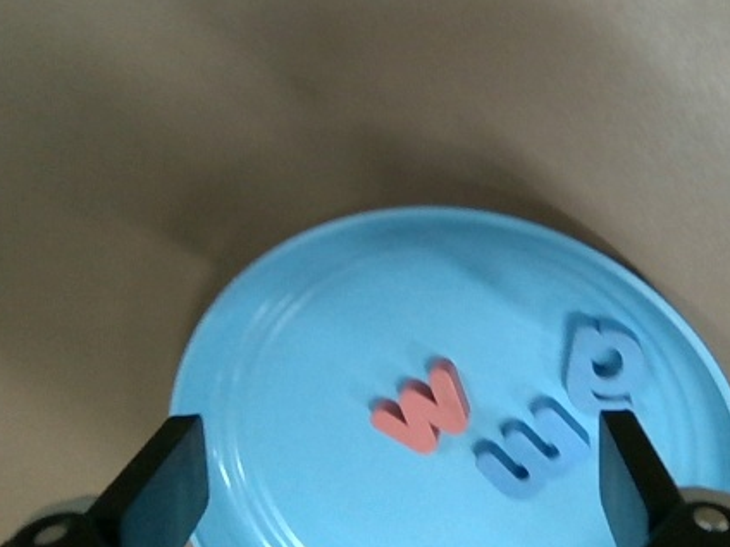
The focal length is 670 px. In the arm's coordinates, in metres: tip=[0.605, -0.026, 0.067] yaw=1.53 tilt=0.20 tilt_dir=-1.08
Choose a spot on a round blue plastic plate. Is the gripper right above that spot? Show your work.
Round blue plastic plate: pixel (309, 350)
Spot straight below the gripper: (447, 311)
Error right in the image ≈ -0.050 m
Error up in the image ≈ -0.017 m
Image right, in the arm's axes = (cos(yaw), sin(yaw)) = (cos(1.53), sin(1.53)) = (0.041, 0.999)
Image up, in the arm's axes = (-sin(yaw), cos(yaw)) = (-0.999, 0.041)
Move = error right × image right + error up × image up = -0.050 × (0.041, 0.999) + (-0.017) × (-0.999, 0.041) = (0.015, -0.051) m
New position = tip + move = (0.605, -0.026) + (0.015, -0.051) = (0.620, -0.077) m
Distance to move = √(0.015² + (-0.051)²) = 0.053 m
Lined up (within 0.02 m)? 0.053 ≥ 0.02, so no
